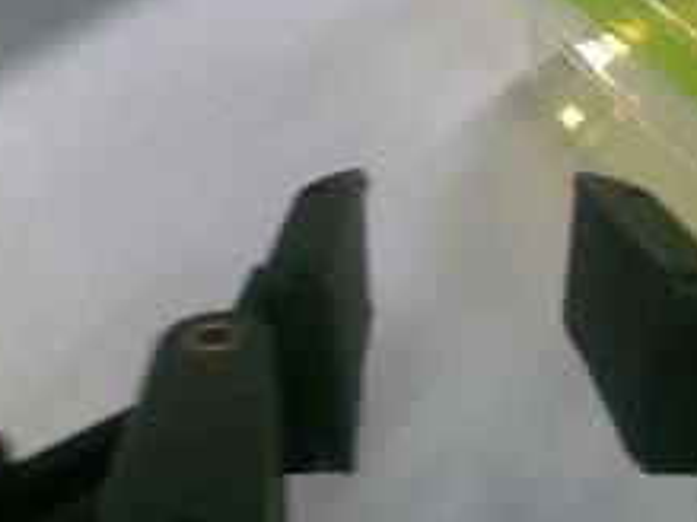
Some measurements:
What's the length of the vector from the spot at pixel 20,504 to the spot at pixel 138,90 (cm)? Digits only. 11.3
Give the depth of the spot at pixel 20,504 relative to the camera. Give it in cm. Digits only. 6.9
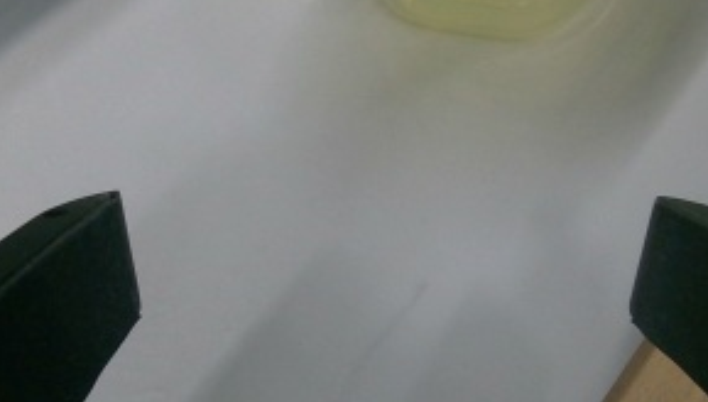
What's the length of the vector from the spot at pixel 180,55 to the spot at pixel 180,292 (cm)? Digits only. 8.2
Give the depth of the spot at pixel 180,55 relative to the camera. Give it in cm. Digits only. 17.3
